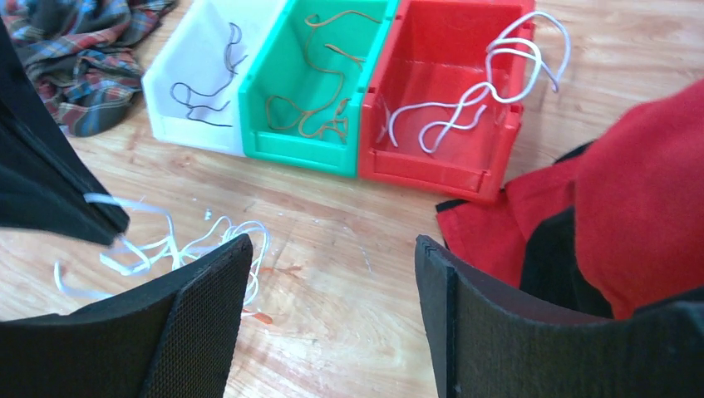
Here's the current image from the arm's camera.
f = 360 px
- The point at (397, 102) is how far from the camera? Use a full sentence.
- Relative to the camera, the point at (397, 102) sits at a depth of 0.367 m.
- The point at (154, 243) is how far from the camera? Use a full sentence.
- Relative to the camera, the point at (154, 243) sits at a depth of 0.371 m.
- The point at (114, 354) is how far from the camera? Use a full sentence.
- Relative to the camera, the point at (114, 354) sits at a depth of 0.062 m.
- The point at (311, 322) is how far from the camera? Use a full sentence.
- Relative to the camera, the point at (311, 322) sits at a depth of 0.305 m.
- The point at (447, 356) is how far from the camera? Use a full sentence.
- Relative to the camera, the point at (447, 356) sits at a depth of 0.103 m.
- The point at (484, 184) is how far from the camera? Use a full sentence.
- Relative to the camera, the point at (484, 184) sits at a depth of 0.285 m.
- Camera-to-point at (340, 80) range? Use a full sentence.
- The point at (340, 80) is at a depth of 0.413 m.
